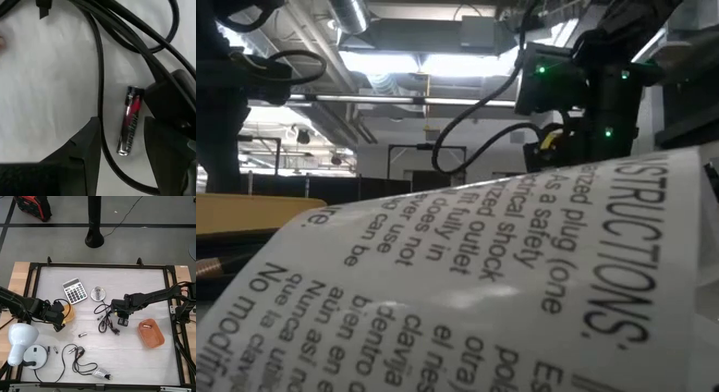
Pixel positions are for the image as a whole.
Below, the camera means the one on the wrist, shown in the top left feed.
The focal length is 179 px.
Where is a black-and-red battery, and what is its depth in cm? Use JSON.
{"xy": [129, 120], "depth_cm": 11.8}
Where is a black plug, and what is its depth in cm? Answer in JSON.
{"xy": [181, 106], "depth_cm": 10.1}
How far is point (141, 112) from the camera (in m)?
0.123
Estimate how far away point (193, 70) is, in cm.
11.6
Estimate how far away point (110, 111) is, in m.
0.121
